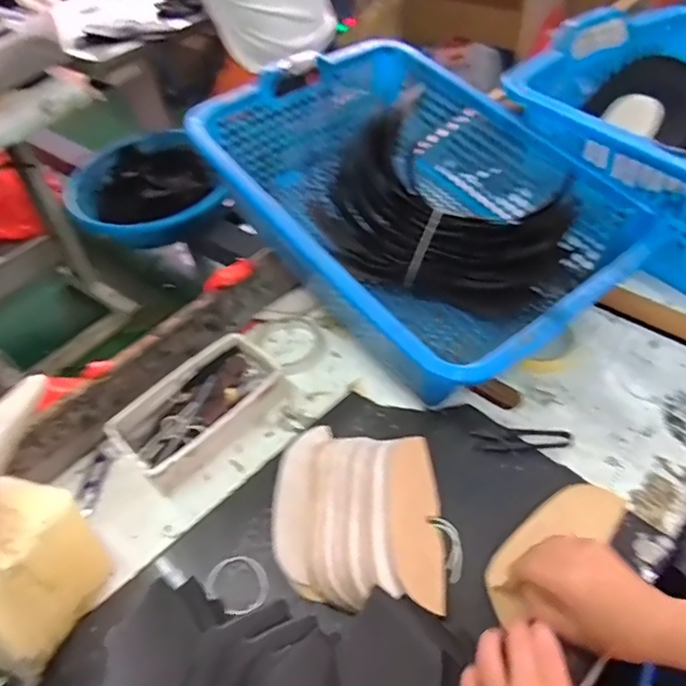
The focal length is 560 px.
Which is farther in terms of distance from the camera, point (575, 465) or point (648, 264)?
point (648, 264)

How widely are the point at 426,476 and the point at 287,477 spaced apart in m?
0.140

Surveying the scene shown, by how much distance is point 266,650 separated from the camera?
1.379 ft

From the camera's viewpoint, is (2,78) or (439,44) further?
(439,44)

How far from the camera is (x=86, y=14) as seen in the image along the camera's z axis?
5.412 feet

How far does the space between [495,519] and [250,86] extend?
23.33 inches

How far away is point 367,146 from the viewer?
25.23 inches

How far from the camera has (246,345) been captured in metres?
0.681

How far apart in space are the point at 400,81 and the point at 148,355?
0.515m

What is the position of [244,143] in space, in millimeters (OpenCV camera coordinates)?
(-129, -262, 734)

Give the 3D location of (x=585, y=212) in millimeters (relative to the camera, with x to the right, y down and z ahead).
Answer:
(301, -162, 692)

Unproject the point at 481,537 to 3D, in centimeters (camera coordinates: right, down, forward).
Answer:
(13.1, 18.4, 52.9)

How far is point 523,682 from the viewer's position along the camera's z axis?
0.378 m

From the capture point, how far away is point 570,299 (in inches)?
20.65

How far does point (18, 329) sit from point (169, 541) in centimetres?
161.9

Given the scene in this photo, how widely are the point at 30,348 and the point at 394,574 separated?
1782 mm

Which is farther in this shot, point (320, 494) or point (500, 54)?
point (500, 54)

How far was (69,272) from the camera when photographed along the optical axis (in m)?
1.921

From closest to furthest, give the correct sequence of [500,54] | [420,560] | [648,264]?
[420,560] < [648,264] < [500,54]

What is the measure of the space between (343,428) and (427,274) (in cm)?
20.7

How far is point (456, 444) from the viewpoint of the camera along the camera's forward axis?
0.599 metres

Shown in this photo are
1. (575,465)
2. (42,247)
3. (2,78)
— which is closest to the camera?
(575,465)

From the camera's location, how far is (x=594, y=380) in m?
0.651
